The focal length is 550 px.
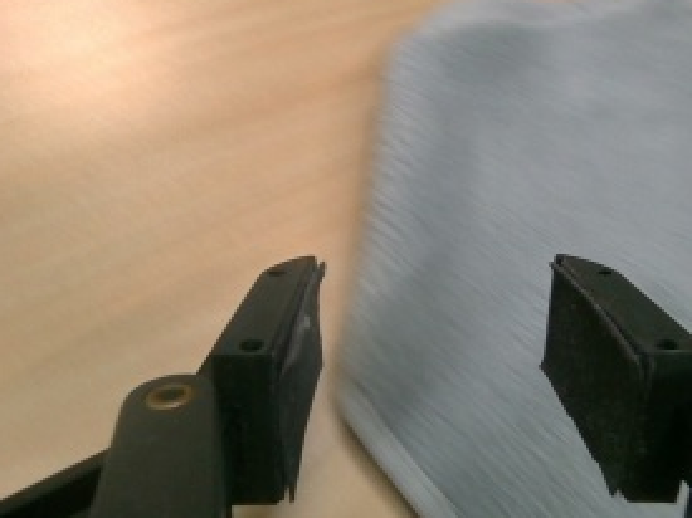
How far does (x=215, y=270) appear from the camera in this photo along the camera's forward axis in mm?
147

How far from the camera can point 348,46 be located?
0.215m

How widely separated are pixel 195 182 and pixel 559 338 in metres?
0.112

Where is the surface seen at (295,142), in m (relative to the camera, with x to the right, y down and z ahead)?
(-0.016, -0.038, 0.180)

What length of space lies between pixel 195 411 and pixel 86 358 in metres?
0.074

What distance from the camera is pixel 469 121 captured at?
0.207 m

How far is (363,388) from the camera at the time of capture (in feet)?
0.450

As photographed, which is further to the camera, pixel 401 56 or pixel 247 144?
pixel 401 56

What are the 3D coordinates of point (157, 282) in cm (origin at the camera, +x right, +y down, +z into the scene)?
(-4.7, 0.6, 14.1)

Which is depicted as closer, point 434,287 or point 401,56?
point 434,287

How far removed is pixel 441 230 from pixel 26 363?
0.381 feet

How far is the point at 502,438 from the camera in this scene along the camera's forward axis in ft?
0.453

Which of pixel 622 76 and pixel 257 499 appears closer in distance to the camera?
pixel 257 499

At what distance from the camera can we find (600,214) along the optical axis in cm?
19.5

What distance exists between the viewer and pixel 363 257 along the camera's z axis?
16.0 centimetres

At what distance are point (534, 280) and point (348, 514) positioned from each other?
0.092m

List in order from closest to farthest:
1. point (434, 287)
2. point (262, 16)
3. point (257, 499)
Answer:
1. point (257, 499)
2. point (434, 287)
3. point (262, 16)

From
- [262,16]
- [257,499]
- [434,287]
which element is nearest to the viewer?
[257,499]

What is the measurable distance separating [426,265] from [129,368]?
0.279 feet

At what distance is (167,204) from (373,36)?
119 mm

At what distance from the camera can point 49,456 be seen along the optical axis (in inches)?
4.51

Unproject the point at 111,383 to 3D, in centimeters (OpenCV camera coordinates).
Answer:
(-5.2, 2.8, 12.5)

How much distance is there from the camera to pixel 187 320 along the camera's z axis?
137mm
